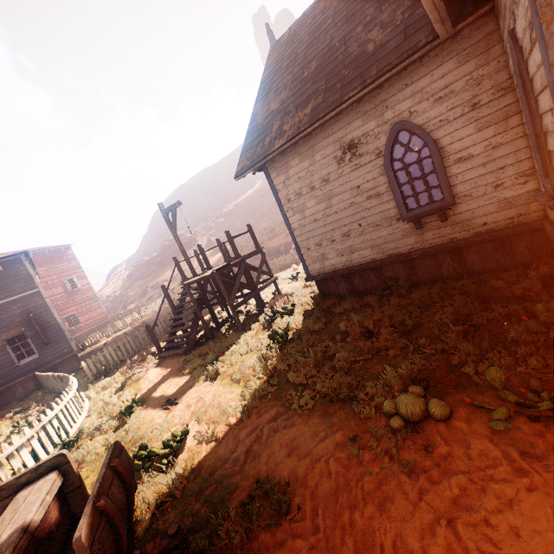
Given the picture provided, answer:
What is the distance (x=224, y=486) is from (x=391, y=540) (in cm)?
219

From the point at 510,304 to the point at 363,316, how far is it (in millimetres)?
2823

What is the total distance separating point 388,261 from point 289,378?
427cm

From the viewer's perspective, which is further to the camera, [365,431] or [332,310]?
[332,310]

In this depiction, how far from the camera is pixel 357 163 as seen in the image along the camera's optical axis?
7211mm

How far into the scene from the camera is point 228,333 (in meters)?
10.3

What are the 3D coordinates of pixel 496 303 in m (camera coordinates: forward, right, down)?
(5.18, 4.10, 0.49)

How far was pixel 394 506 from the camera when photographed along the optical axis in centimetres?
264

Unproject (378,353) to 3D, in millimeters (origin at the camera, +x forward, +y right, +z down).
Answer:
(4969, 1824, 1374)

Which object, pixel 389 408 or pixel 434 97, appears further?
pixel 434 97

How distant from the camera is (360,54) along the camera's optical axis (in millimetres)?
6676

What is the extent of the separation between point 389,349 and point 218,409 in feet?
11.7

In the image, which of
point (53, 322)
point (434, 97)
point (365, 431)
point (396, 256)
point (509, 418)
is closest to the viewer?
point (509, 418)

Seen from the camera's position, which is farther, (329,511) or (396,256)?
(396,256)

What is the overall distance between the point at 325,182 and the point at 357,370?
5.26 m

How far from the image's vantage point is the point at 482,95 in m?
5.41

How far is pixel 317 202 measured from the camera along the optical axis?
8258 mm

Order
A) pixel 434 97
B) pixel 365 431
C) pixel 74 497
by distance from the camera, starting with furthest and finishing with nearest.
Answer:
pixel 434 97 > pixel 365 431 > pixel 74 497

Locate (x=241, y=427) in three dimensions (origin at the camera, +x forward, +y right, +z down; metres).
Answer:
(4.77, -0.62, 2.58)

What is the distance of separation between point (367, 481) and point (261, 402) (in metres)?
2.57

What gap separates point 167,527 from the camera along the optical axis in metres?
3.44

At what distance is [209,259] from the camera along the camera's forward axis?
139 feet

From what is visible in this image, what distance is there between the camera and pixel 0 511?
2.64 meters
